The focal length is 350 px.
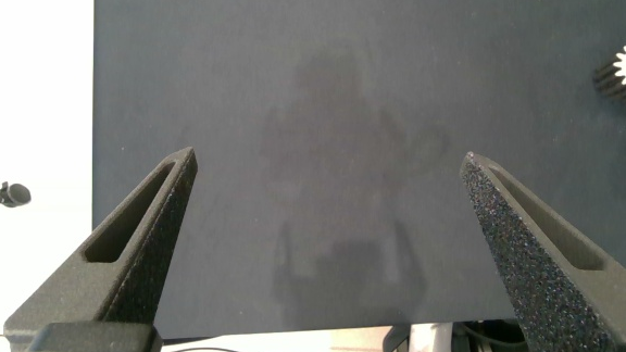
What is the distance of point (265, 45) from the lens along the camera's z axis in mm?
349

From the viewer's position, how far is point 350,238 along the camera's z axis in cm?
31.7

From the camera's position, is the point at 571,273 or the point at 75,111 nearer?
the point at 571,273

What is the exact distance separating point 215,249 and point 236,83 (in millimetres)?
163

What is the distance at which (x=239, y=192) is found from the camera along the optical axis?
33.3 centimetres

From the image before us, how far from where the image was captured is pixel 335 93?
1.099 feet

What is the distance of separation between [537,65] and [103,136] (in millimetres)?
421

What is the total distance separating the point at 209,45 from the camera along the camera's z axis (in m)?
0.355

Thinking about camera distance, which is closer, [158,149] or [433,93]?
[433,93]

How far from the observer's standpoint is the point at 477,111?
0.318 meters

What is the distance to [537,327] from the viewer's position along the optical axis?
0.284 ft

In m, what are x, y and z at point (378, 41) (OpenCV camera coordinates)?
(0.062, -0.128, 0.337)

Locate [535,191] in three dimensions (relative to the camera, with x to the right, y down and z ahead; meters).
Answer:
(0.188, 0.013, 0.304)

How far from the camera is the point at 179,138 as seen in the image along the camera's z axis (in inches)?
13.61

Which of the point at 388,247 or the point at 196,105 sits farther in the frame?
the point at 196,105

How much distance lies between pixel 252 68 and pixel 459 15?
0.202 metres

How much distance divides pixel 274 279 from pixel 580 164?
0.920 ft

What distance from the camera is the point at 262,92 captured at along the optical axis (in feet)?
1.126

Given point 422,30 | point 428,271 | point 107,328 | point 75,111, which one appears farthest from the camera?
point 75,111

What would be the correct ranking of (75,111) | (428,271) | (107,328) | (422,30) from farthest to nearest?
1. (75,111)
2. (422,30)
3. (428,271)
4. (107,328)

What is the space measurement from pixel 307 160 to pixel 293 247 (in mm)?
81

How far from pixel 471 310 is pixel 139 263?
0.293 m

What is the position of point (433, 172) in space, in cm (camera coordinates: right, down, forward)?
(10.6, -0.3, 31.6)
